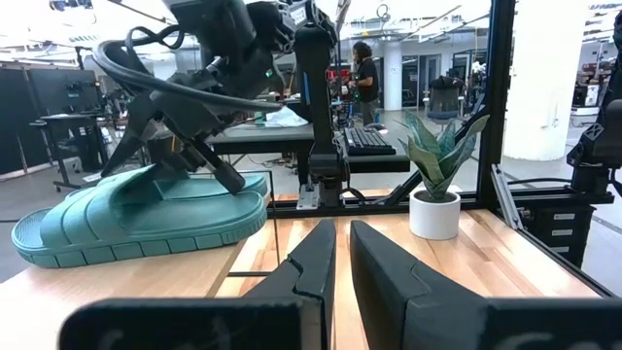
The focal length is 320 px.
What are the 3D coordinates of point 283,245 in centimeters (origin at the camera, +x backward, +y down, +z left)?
(-61.5, 13.1, 5.9)

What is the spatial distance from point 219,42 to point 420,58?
4408 millimetres

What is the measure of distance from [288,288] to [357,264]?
0.03m

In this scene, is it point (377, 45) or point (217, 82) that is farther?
point (377, 45)

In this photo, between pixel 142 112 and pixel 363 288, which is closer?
pixel 363 288

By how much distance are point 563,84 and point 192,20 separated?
420.3 centimetres

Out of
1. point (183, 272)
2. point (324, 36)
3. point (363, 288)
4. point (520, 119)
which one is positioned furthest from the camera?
point (520, 119)

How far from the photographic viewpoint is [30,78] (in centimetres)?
344.7

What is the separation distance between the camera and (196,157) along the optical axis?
0.33m

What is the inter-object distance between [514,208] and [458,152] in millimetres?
206

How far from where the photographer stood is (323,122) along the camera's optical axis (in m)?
0.67

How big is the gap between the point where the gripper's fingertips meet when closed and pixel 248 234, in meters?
0.23

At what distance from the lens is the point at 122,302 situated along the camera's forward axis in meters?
0.04

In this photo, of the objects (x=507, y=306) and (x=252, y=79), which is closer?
(x=507, y=306)

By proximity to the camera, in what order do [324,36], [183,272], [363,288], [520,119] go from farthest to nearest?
[520,119] > [324,36] > [183,272] > [363,288]

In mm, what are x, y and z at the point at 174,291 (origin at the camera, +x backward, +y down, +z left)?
(-251, 91, 112)

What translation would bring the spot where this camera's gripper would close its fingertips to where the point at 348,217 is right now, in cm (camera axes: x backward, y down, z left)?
(-61.2, 7.0, -6.9)

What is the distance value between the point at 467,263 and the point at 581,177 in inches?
17.09

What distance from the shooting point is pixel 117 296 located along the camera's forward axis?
250 millimetres

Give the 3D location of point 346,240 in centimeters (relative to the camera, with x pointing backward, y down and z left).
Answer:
(-61.7, 12.2, -6.4)

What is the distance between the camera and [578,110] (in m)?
3.89

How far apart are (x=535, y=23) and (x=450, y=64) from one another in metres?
1.01

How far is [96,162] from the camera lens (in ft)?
12.24

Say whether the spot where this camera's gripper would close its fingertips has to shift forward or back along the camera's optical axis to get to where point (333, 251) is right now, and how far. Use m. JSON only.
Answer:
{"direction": "back", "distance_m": 0.028}

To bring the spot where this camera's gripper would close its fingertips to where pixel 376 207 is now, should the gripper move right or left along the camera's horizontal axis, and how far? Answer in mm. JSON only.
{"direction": "right", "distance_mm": 136}

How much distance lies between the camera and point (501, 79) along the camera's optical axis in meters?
0.65

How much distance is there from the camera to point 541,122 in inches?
136.61
